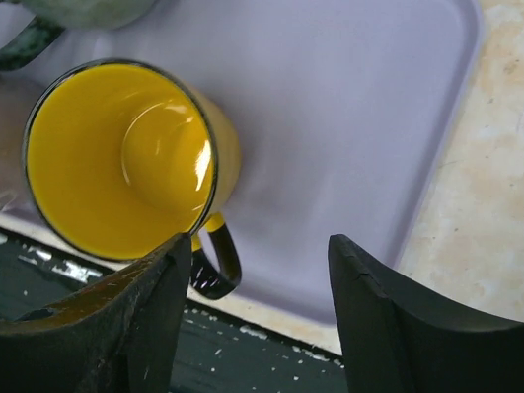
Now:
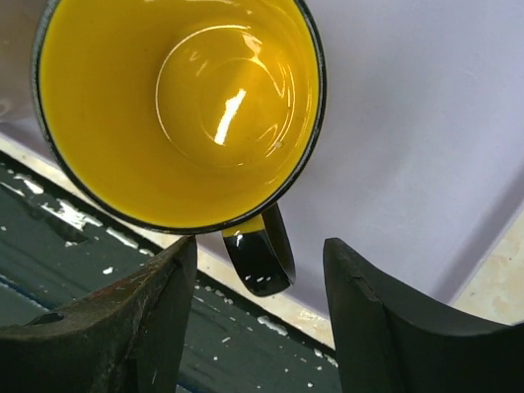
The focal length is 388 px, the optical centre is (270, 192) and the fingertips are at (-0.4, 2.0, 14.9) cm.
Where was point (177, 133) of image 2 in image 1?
[146, 191]
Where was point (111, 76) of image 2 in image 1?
[80, 160]
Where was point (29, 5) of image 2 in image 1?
[17, 124]
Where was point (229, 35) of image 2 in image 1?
[168, 111]
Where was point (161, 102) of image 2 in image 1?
[128, 170]
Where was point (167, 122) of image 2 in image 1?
[135, 184]
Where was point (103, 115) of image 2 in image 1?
[78, 188]
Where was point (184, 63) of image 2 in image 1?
[138, 138]
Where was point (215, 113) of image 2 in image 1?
[170, 170]
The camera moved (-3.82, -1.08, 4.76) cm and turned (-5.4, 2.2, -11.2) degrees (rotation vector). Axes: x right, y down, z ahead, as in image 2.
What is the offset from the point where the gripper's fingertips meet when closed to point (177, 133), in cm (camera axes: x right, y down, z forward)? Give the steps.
In image 1: (146, 191)
Lens distortion: small
Corrected for the turn = (146, 191) rotated by (5.4, -2.2, 11.2) degrees = (135, 128)
Shift in x = 135 - 177 = -42 px
Pixels from centre = 135 - 270 = -135 px
Depth = (focal length * move right - pixels from centre * move ahead) / shift = (388 * (-3.82) - (-135) * 4.76) / (-42) = (-1482.16 - (-642.6)) / (-42) = -839.56 / (-42) = 20.0 cm
Right of the camera = (x - centre x) * depth / focal length = (177 - 270) * 20.0 / 388 = -4.8 cm
Down from the camera = (y - centre y) * depth / focal length = (133 - 192) * 20.0 / 388 = -3.0 cm
Offset = (right, down, depth) - fingertips = (-4.8, -3.0, 20.0) - (-0.4, 2.0, 14.9) = (-4.4, -5.0, 5.1) cm
Would the fingertips close on that exact spot? no
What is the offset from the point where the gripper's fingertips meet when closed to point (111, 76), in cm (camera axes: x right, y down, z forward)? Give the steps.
In image 1: (80, 160)
Lens distortion: small
Corrected for the turn = (80, 160) rotated by (5.4, -2.2, 11.2) degrees = (72, 83)
Shift in x = 72 - 111 = -39 px
Pixels from centre = 72 - 270 = -198 px
Depth = (focal length * move right - pixels from centre * move ahead) / shift = (388 * (-3.82) - (-198) * 4.76) / (-39) = (-1482.16 - (-942.48)) / (-39) = -539.68 / (-39) = 13.8 cm
Right of the camera = (x - centre x) * depth / focal length = (111 - 270) * 13.8 / 388 = -5.7 cm
Down from the camera = (y - centre y) * depth / focal length = (76 - 192) * 13.8 / 388 = -4.1 cm
Offset = (right, down, depth) - fingertips = (-5.7, -4.1, 13.8) - (-0.4, 2.0, 14.9) = (-5.3, -6.1, -1.1) cm
Would the fingertips close on that exact spot? no
